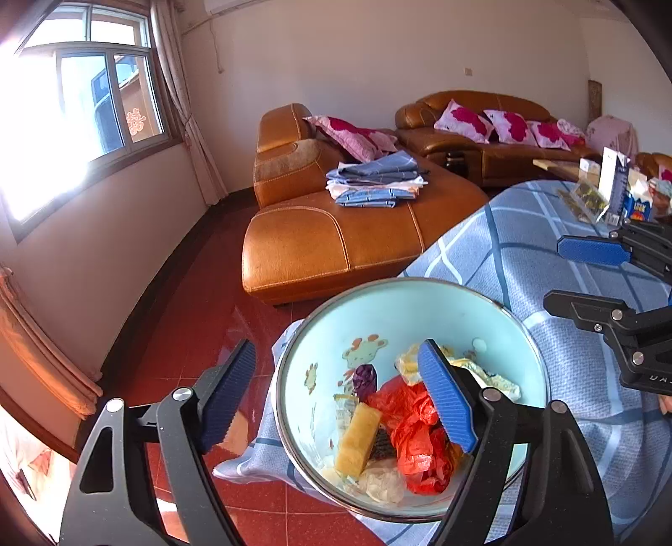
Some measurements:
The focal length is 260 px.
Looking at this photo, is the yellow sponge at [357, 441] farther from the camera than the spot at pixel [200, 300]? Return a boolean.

False

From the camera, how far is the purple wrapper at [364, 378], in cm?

29.5 centimeters

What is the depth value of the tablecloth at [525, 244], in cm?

24.0 centimeters

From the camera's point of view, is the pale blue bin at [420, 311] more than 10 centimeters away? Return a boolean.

True

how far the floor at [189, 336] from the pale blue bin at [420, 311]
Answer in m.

1.194 meters

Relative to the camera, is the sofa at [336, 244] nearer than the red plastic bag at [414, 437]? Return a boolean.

False

